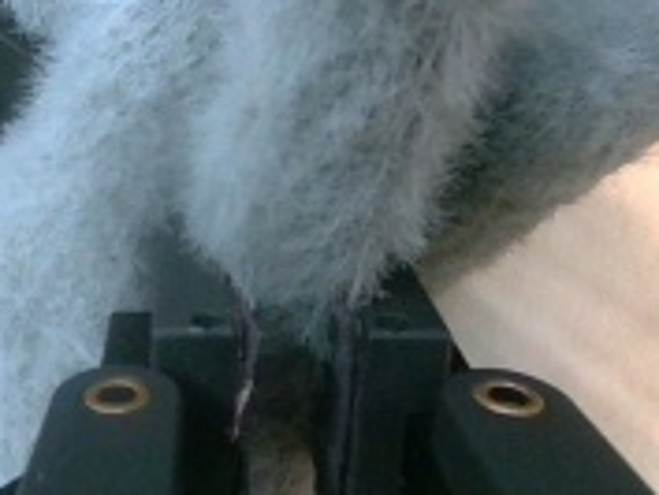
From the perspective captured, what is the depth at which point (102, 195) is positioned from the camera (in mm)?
96

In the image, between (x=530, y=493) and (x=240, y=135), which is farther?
(x=240, y=135)

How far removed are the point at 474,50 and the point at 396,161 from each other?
0.013m

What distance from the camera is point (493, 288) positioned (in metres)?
0.177

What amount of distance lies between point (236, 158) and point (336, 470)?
0.109 ft

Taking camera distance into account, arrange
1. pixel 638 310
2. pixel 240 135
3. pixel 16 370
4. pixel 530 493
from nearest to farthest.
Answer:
pixel 530 493, pixel 240 135, pixel 16 370, pixel 638 310

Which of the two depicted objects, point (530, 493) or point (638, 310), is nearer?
point (530, 493)

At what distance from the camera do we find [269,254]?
8.5 centimetres

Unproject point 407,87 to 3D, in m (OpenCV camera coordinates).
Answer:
(0.007, -0.015, 0.079)

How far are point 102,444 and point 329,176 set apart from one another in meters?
0.035

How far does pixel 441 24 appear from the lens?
0.254 feet

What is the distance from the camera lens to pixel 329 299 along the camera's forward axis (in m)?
0.087

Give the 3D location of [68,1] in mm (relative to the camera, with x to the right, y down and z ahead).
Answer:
(-31, -29, 93)

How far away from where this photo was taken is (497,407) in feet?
0.240

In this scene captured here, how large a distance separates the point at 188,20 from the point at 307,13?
0.018 meters

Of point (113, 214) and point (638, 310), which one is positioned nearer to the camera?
point (113, 214)

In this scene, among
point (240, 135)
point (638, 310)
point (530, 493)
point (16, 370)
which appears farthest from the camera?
point (638, 310)

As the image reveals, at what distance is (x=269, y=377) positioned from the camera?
90 mm

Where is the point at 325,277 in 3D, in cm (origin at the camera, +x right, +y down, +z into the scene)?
(-0.1, 0.3, 8.6)

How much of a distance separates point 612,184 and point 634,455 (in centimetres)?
5.8

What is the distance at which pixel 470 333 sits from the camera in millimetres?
172

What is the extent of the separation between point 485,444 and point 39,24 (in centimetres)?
7.0

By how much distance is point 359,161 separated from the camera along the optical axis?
8.1 cm
